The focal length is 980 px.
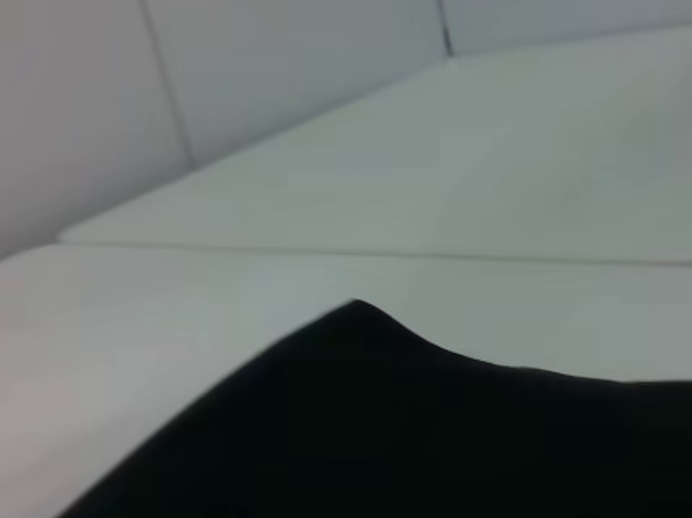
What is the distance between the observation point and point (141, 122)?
922mm

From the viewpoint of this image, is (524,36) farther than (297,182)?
Yes

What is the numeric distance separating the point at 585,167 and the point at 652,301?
232 millimetres

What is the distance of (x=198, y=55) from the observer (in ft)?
3.142

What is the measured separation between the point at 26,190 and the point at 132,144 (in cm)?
10.8

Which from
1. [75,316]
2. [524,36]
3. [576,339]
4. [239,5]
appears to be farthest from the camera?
[524,36]

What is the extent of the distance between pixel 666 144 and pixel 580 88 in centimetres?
24.5

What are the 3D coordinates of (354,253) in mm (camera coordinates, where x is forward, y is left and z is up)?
(589, -5, 3)

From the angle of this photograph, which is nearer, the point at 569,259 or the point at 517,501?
the point at 517,501

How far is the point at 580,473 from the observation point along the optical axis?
0.300m

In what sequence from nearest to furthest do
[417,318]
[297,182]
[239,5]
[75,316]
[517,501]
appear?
[517,501]
[417,318]
[75,316]
[297,182]
[239,5]

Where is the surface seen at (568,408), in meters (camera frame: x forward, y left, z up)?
(0.334, -0.076, -0.051)

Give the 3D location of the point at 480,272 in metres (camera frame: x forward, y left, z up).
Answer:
(0.506, -0.070, -0.007)

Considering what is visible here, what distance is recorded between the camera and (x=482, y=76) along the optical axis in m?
1.045

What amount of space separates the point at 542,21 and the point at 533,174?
502 millimetres

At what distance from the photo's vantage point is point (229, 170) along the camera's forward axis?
3.005 ft

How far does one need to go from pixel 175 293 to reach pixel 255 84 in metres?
0.450

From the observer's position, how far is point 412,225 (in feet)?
2.011

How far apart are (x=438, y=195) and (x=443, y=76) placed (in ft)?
1.536

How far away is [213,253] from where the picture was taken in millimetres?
669

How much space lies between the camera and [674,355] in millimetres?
369

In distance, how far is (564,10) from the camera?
107.6 cm

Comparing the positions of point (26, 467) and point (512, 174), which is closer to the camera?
point (26, 467)
